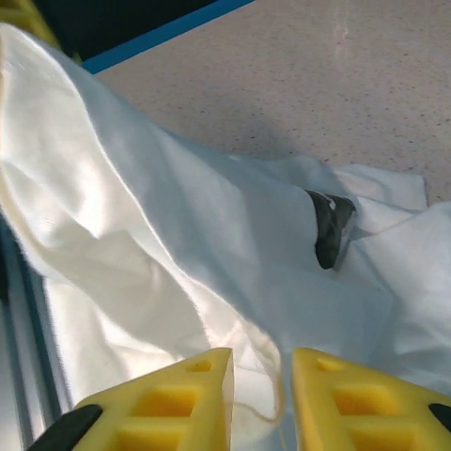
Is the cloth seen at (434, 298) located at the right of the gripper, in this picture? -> yes
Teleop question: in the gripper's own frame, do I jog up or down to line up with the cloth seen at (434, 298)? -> down
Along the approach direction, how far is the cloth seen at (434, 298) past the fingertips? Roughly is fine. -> about 12 cm
